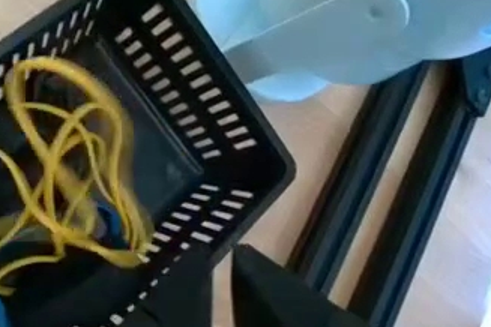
Along the approach direction, how far must the gripper still advance to reach the small black basket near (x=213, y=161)? Report lengths in centimetres. A rough figure will do.
13 centimetres.

